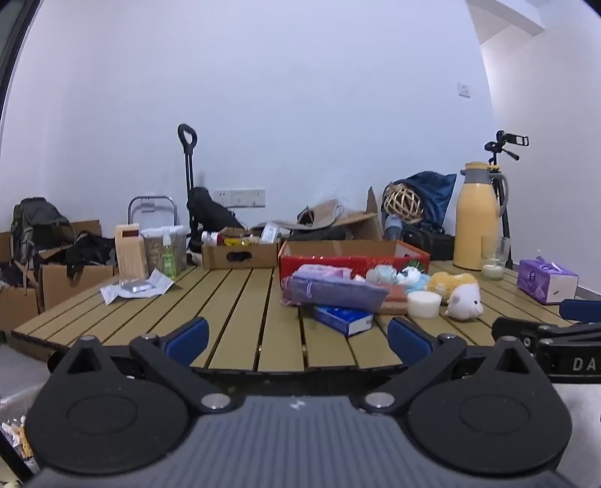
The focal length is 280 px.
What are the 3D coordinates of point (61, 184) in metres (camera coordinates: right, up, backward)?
(-1.473, 0.411, -1.238)

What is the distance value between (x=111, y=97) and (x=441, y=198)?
186.3 centimetres

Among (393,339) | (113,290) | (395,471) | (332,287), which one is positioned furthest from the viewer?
(113,290)

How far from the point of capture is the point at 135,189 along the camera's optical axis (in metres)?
1.296

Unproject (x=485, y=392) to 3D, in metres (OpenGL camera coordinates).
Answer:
(0.048, -0.036, -0.054)

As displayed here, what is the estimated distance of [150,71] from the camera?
1.177m

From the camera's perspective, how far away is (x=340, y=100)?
1.269m

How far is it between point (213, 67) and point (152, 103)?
1.259 ft

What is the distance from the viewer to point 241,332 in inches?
15.51

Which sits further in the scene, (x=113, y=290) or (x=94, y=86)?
(x=94, y=86)

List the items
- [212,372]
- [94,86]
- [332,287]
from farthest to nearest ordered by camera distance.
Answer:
[94,86]
[332,287]
[212,372]

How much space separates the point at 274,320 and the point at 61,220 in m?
1.473

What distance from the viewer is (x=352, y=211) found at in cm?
131.2

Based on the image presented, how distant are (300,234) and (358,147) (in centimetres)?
68.9

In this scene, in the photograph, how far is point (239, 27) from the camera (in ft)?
3.817

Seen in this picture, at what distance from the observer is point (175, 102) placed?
1229mm

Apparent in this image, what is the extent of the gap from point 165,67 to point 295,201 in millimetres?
1077

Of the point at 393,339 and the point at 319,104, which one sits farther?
the point at 319,104

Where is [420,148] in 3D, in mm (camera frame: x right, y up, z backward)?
(642, 544, -1321)

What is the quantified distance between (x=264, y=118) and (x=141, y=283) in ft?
3.336

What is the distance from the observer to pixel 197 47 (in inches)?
46.15

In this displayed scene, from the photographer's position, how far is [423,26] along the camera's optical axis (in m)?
1.178

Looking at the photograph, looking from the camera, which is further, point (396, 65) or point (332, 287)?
point (396, 65)
